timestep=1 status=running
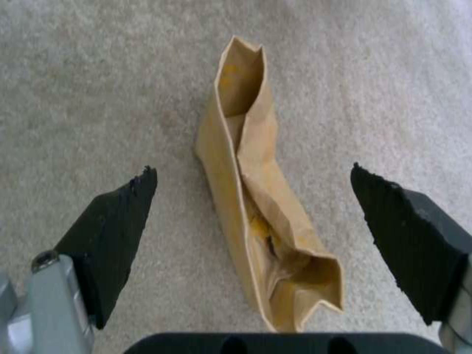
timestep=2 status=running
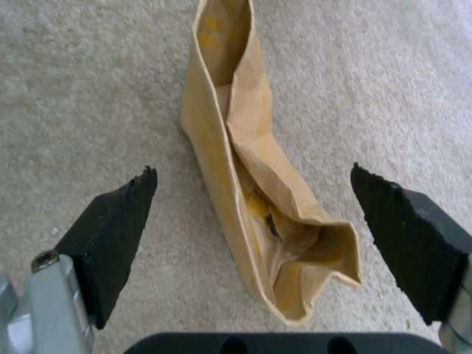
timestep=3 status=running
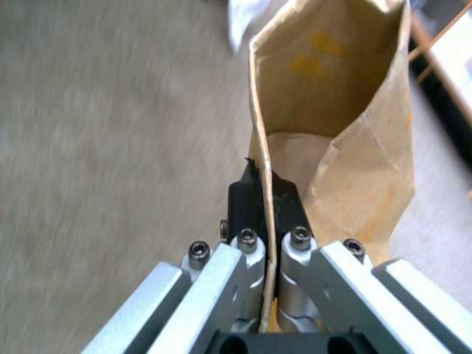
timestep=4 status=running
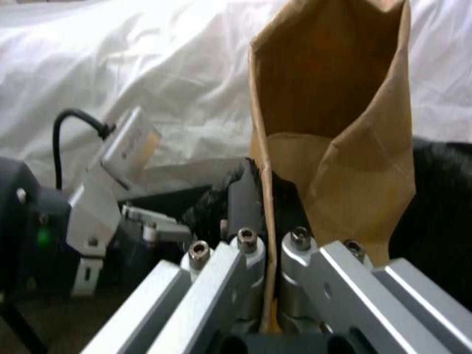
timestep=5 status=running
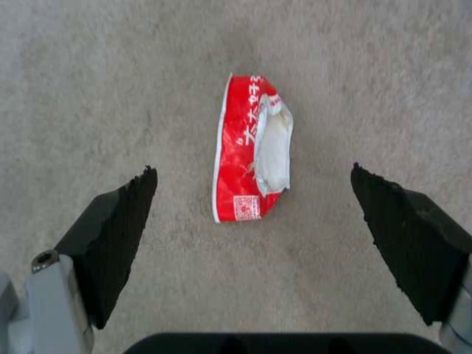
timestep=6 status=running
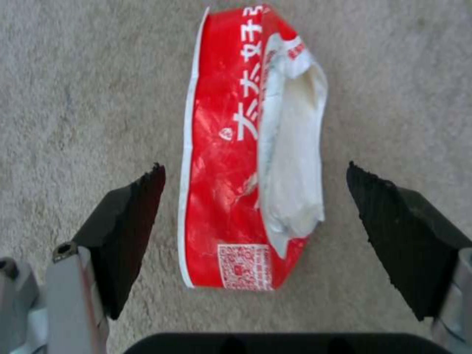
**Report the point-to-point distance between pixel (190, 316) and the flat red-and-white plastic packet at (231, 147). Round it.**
10 cm

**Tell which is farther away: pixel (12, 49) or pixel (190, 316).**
pixel (12, 49)

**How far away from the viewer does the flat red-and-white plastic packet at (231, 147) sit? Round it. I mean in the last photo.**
17 cm

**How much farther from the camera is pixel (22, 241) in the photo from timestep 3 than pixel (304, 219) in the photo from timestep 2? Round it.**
4 cm

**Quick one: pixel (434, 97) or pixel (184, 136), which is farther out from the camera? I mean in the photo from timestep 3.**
pixel (434, 97)

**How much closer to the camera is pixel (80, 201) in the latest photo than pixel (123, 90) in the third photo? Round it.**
13 cm

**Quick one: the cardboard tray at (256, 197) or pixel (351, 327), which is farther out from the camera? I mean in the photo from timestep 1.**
pixel (351, 327)

